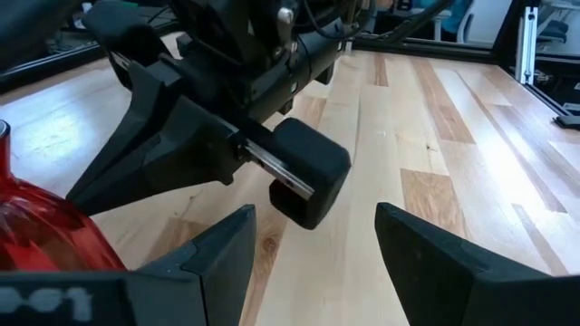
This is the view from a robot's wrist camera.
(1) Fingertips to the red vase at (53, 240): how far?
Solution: About 10.2 cm straight-line.
